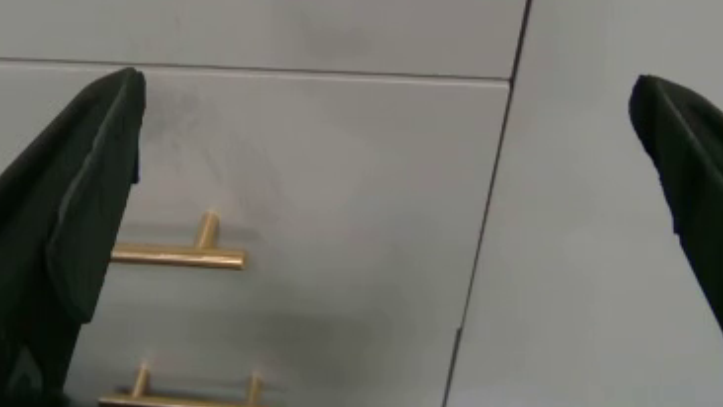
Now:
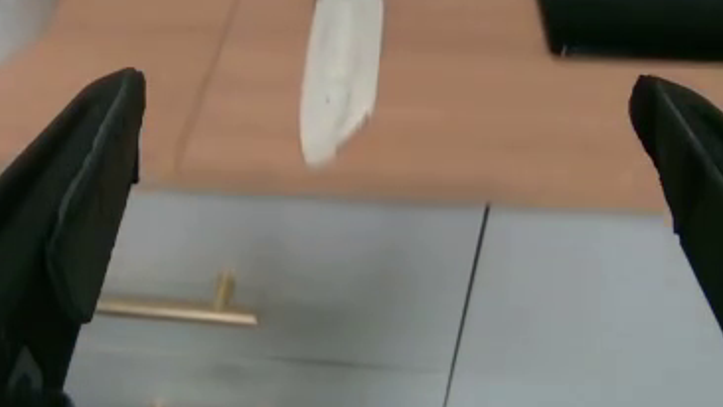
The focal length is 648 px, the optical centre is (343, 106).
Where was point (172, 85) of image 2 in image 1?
out of view
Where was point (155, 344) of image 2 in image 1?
[8, 76]
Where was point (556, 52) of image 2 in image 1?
out of view
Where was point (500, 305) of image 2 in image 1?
out of view
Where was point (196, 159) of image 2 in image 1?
out of view
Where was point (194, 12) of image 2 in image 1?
out of view
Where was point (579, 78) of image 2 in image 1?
out of view
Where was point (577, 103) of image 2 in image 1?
out of view
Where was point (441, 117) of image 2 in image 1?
out of view
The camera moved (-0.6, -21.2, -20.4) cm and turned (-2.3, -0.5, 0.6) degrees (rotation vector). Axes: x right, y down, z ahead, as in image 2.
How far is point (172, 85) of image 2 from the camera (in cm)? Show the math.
Match in image 1: out of view, so can't triangulate
Estimated depth ≈ 36.2 cm
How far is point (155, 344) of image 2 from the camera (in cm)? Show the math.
Match in image 1: (8, 76)
Lens distortion: small
Corrected for the turn = (8, 76) rotated by (2.3, 0.5, -0.6) degrees = (14, 54)
Disparity in y = 54 - 344 = -290 px
Pixels from centre = 54 - 106 = -52 px
Depth = (focal length · move down - pixels from centre · move ahead) / disparity = (648 · (-21.2) - (-52) · (-20.4)) / (-290) = (-13737.6 - 1060.8) / (-290) = -14798.4 / (-290) = 51.0 cm
